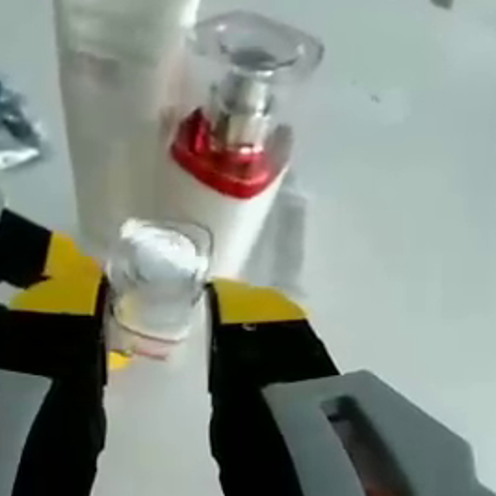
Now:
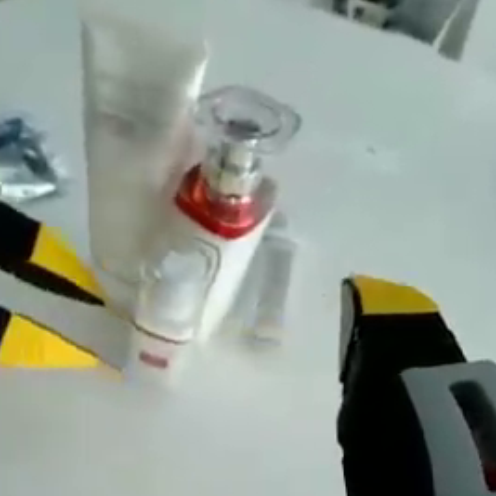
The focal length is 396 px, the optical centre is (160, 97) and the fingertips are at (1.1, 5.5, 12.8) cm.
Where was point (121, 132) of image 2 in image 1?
[103, 75]
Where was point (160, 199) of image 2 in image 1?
[153, 153]
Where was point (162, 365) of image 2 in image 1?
[161, 358]
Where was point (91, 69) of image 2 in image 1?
[64, 3]
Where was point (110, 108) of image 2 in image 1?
[88, 47]
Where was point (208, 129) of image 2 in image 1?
[213, 59]
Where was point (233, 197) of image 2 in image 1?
[244, 146]
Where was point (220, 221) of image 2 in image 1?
[229, 178]
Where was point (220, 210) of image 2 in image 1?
[228, 164]
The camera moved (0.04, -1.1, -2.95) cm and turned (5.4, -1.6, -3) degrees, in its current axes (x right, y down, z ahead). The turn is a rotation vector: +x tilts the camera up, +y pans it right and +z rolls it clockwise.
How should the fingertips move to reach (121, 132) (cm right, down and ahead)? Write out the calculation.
Match in image 1: (103, 75)
Lens distortion: small
With the camera's turn undone = (103, 75) rotated by (-5.4, 1.6, 3) degrees = (115, 110)
Disparity in y = 110 - 132 = -22 px
Pixels from centre = 110 - 97 = 13 px
Depth = (focal length * move down - pixels from centre * move ahead) / disparity = (396 * (-1.1) - 13 * (-2.95)) / (-22) = (-435.6 - (-38.35)) / (-22) = -397.25 / (-22) = 18.1 cm
Right of the camera = (x - centre x) * depth / focal length = (121 - 160) * 18.1 / 396 = -1.8 cm
Down from the camera = (y - centre y) * depth / focal length = (132 - 97) * 18.1 / 396 = 1.6 cm
From the fingertips = (right, down, depth) - fingertips = (-1.8, 1.6, 18.1) - (1.1, 5.5, 12.8) = (-2.9, -3.9, 5.3) cm
If I closed now, would that point be between the fingertips? no
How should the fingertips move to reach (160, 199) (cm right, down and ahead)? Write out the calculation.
Match in image 1: (153, 153)
Lens distortion: small
With the camera's turn undone = (153, 153) rotated by (-5.4, 1.6, 3) degrees = (160, 192)
Disparity in y = 192 - 199 = -7 px, too small to triangulate
Depth ≈ 18.0 cm
Right of the camera ≈ 0.0 cm
Down from the camera ≈ 4.8 cm
From the fingertips = (right, down, depth) - fingertips = (0.0, 4.8, 18.0) - (1.1, 5.5, 12.8) = (-1.1, -0.7, 5.2) cm
If I closed now, would that point be between the fingertips? no
